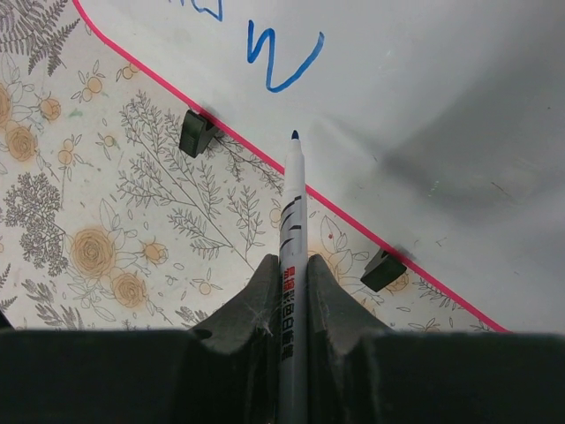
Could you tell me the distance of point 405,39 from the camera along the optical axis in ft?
0.42

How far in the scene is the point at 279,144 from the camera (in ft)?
0.71

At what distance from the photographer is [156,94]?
0.28m

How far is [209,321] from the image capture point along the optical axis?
0.09m

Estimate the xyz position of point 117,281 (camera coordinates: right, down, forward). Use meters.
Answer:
(-0.128, 0.054, 0.299)

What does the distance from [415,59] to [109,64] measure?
0.24 m

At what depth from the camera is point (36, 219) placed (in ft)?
1.03

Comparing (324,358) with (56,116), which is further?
(56,116)

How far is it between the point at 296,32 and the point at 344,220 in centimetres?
11.3

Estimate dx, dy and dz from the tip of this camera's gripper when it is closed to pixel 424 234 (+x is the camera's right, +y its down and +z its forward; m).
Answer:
(0.069, -0.008, 0.045)

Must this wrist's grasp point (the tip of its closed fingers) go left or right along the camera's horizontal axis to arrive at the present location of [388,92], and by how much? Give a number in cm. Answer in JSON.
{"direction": "right", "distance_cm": 3.7}

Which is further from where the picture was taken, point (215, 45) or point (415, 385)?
point (215, 45)

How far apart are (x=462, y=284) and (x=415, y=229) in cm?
4.4

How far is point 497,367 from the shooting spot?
0.099 feet

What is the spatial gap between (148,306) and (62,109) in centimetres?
16.6

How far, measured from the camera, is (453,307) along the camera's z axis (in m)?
0.24

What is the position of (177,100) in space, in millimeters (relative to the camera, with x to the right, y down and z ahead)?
(-74, -79, 274)

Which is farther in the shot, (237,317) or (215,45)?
(215,45)

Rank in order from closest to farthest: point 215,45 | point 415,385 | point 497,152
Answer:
point 415,385 < point 497,152 < point 215,45

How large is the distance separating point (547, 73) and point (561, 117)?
0.01 m

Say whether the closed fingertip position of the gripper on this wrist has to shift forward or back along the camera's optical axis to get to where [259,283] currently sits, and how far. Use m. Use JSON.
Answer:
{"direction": "back", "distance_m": 0.040}

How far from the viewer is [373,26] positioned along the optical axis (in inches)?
5.21

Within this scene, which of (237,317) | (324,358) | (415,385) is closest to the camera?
(415,385)

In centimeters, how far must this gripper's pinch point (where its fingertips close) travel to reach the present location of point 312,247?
11.0

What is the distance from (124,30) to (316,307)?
21.9cm

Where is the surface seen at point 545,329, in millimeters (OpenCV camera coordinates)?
(134, 60, 187)

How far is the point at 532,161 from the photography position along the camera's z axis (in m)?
0.13
